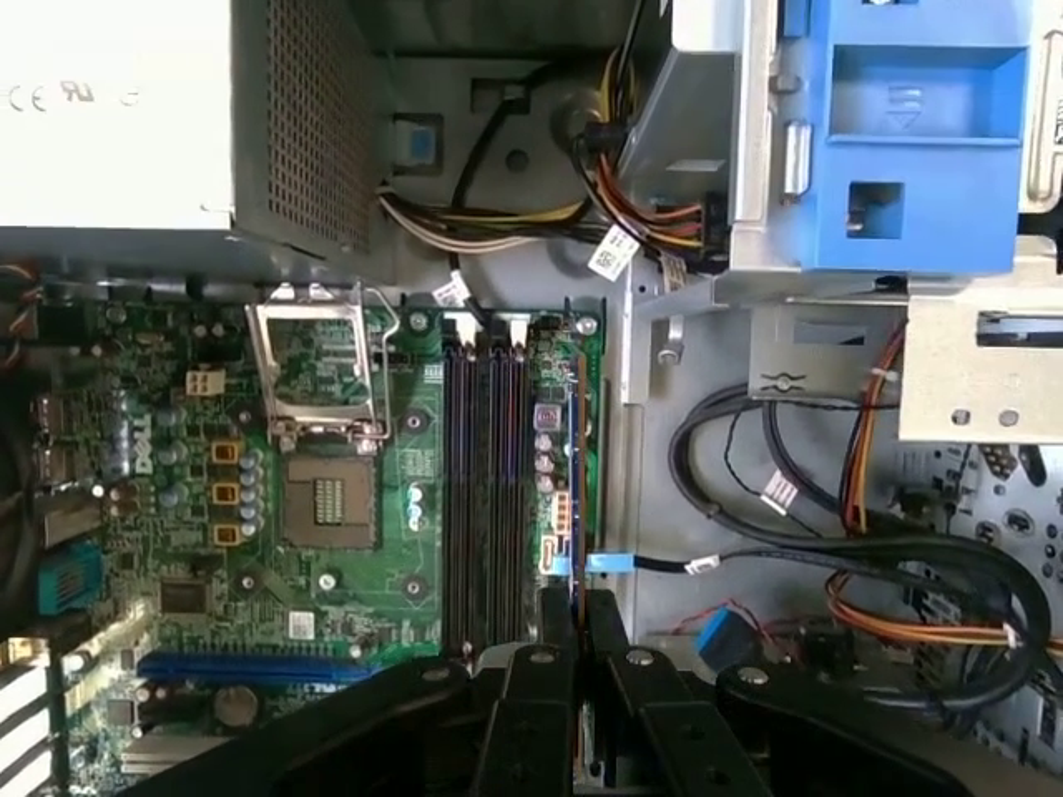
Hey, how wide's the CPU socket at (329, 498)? Approximately 4.1 cm
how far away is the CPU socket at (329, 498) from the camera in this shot Approximately 29.0 cm
